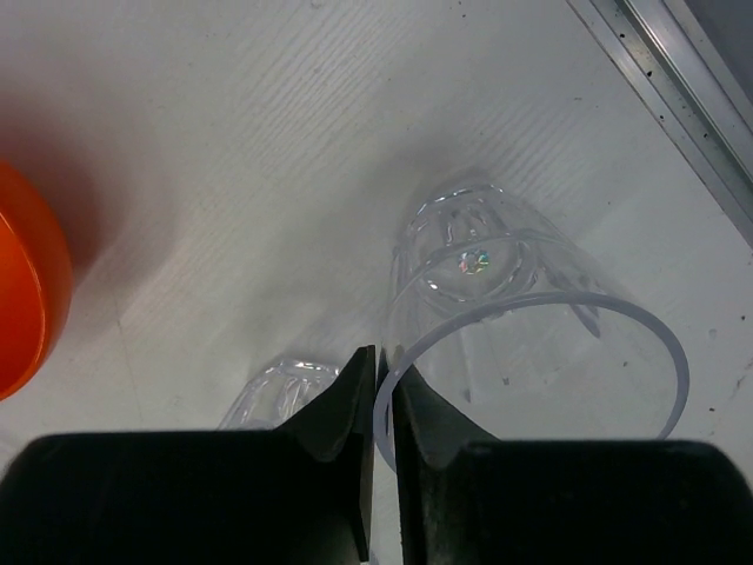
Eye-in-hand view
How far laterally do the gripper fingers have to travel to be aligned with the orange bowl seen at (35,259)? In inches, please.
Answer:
left by 4.4
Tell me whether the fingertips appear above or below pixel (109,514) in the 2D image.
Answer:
above
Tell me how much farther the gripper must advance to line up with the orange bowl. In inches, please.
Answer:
0.8
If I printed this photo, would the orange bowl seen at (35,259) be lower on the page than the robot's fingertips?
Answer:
no
